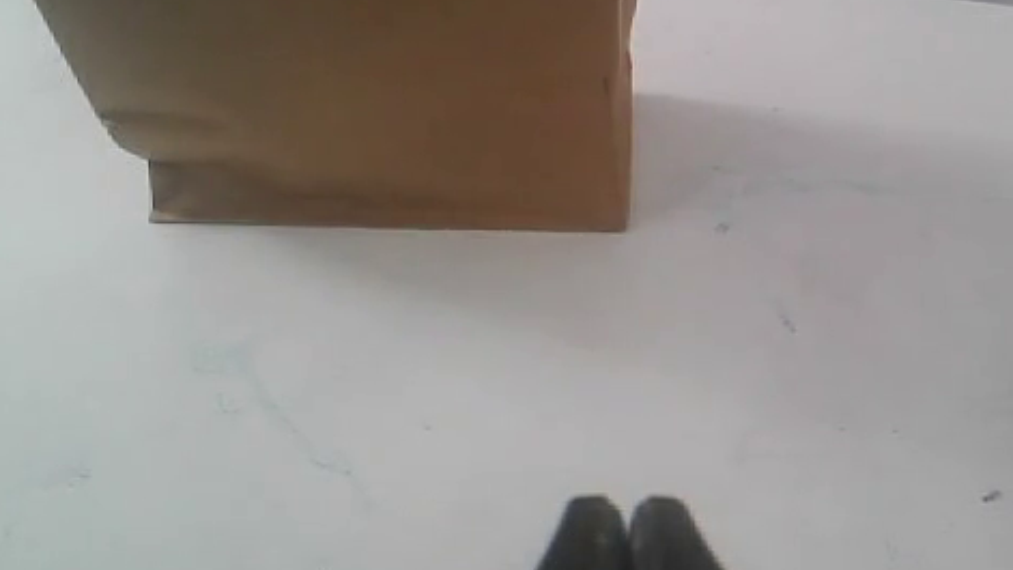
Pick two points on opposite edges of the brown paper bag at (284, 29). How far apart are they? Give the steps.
Real size ≈ 22.4 cm
Edge pixels: (52, 29), (629, 29)
Size in the image = 629 - 52 = 577 px
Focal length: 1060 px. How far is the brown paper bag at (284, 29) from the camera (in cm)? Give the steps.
Depth = focal length × real size / size in the image = 1060 × 22.4 / 577 = 41.2 cm
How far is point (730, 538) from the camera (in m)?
0.327
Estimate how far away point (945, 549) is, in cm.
32.3
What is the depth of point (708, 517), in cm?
33.4
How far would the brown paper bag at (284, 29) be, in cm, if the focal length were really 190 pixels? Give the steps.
Depth = focal length × real size / size in the image = 190 × 22.4 / 577 = 7.4 cm
